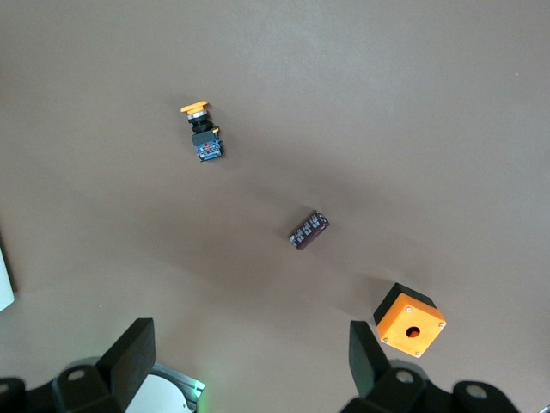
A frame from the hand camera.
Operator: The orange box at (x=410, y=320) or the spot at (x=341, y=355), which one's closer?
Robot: orange box at (x=410, y=320)
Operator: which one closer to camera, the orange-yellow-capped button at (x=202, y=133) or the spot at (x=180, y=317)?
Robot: orange-yellow-capped button at (x=202, y=133)
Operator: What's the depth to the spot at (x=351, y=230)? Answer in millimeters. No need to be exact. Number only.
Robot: 530
